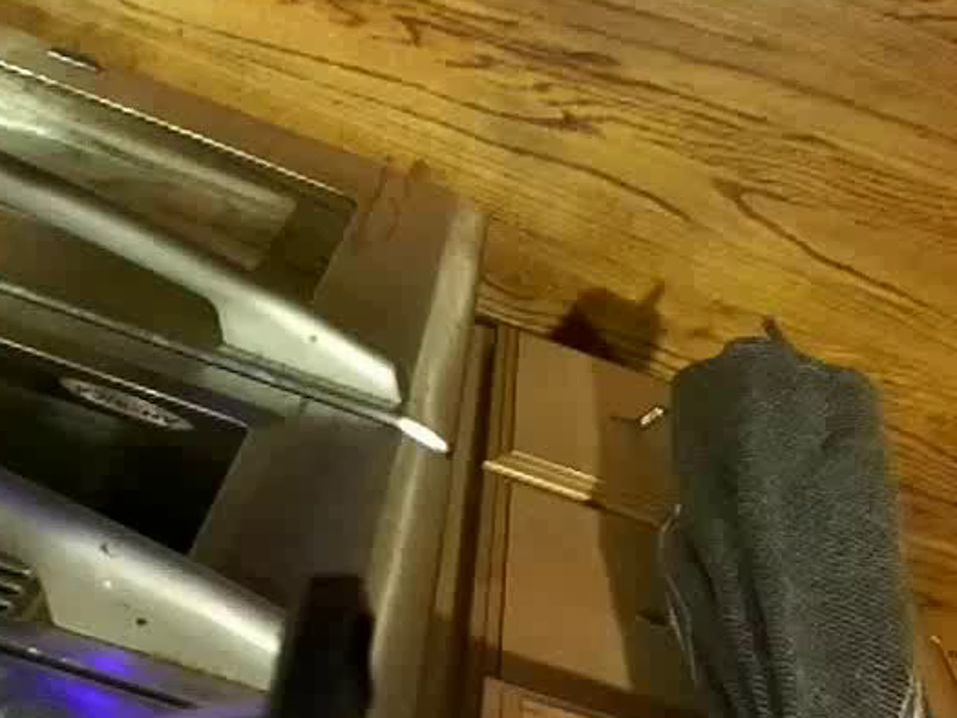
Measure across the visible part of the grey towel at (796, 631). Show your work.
Actual span ≈ 11.8 cm
Opposite edges: (688, 660), (910, 602)
Span in pixels = √((910 − 688)² + (660 − 602)²) = 229 px
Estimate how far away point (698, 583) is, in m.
0.753
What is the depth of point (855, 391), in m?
0.832
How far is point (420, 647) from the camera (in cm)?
58.8
